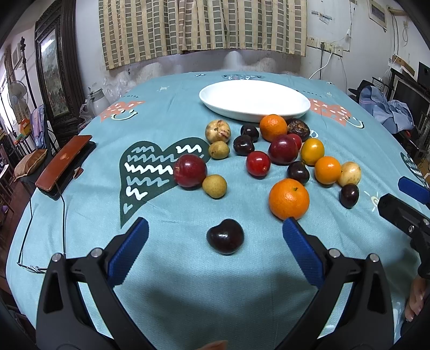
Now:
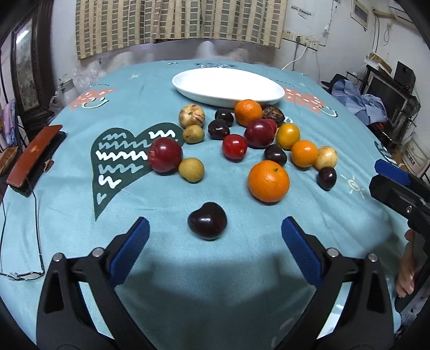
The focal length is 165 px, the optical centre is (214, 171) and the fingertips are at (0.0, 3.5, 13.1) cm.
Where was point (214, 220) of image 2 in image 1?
[231, 236]
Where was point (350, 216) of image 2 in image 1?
[368, 235]
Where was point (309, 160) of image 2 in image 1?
[332, 177]
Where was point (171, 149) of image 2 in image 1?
[195, 166]
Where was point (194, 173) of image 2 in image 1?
[217, 190]
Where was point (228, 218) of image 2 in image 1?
[245, 235]
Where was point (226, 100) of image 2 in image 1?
[251, 115]
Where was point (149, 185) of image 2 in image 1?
[173, 198]
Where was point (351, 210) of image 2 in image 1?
[370, 229]
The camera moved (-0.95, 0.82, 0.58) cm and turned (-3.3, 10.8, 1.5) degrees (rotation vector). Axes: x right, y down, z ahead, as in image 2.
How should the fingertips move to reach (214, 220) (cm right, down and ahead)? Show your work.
Match in image 1: (231, 236)
Lens distortion: too large to triangulate
Depth ≈ 12.5 cm
Right of the camera = (x - centre x) * depth / focal length = (214 - 214) * 12.5 / 165 = 0.0 cm
Down from the camera = (y - centre y) * depth / focal length = (220 - 171) * 12.5 / 165 = 3.7 cm
From the fingertips = (right, down, depth) - fingertips = (0.0, 3.7, 12.5) - (0.0, 3.5, 13.1) = (0.0, 0.2, -0.6) cm
Between the fingers? yes
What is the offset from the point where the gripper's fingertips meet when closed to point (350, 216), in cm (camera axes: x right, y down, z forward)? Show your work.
Match in image 1: (368, 235)
Lens distortion: too large to triangulate
Depth ≈ 14.9 cm
Right of the camera ≈ 17.1 cm
Down from the camera ≈ 5.7 cm
From the fingertips = (right, down, depth) - fingertips = (17.1, 5.7, 14.9) - (0.0, 3.5, 13.1) = (17.1, 2.2, 1.8) cm
Between the fingers? no
